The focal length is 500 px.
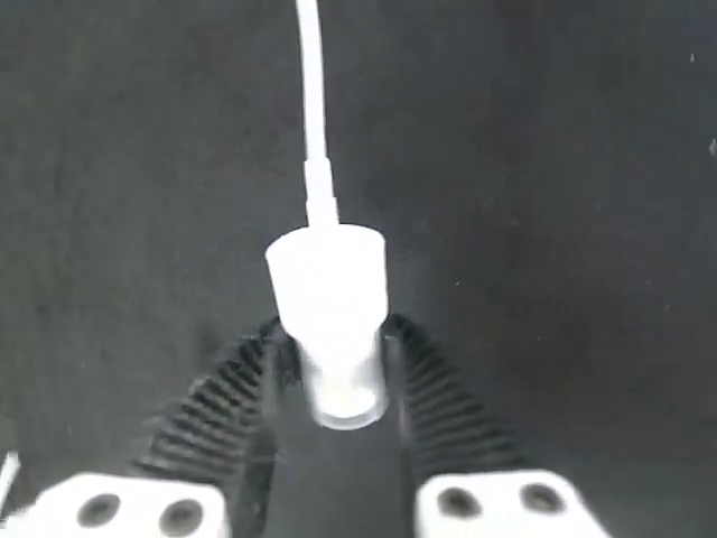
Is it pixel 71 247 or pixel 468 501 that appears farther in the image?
pixel 71 247

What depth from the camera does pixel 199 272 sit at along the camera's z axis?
0.169 m

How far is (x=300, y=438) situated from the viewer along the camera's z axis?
0.178 m

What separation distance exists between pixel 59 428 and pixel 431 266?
0.140m

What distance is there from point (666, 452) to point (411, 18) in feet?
0.573

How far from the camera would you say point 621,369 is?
0.176m

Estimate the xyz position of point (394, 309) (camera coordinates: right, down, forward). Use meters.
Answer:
(0.009, 0.014, 0.172)

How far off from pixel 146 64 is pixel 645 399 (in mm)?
202

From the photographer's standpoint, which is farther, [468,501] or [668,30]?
[668,30]

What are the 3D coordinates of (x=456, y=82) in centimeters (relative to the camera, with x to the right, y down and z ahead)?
(2.9, -6.0, 16.3)

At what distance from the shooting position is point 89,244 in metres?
0.168

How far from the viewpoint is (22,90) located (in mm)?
162

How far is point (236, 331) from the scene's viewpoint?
17.2cm

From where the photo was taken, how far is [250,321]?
0.171 meters

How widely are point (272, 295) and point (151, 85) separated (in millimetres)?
77

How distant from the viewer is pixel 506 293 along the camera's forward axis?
172 millimetres

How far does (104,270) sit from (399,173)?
103mm

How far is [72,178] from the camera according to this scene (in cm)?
16.5

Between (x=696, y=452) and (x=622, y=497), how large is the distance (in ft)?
0.102

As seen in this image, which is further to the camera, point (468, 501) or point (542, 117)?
point (542, 117)

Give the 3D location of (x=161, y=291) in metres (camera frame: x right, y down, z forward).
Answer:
(-0.069, 0.008, 0.170)
